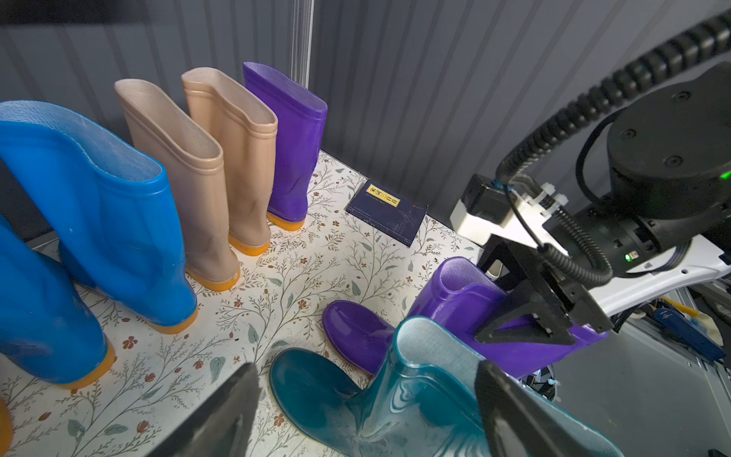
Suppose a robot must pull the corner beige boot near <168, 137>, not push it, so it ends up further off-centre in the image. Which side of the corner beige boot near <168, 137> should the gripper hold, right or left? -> left
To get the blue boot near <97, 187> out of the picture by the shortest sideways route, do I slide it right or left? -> left
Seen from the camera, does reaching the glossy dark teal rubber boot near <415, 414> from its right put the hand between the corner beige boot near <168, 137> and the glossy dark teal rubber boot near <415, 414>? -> no
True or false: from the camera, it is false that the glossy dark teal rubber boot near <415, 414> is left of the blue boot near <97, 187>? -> true
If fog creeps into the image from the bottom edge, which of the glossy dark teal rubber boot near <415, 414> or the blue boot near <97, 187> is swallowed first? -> the glossy dark teal rubber boot
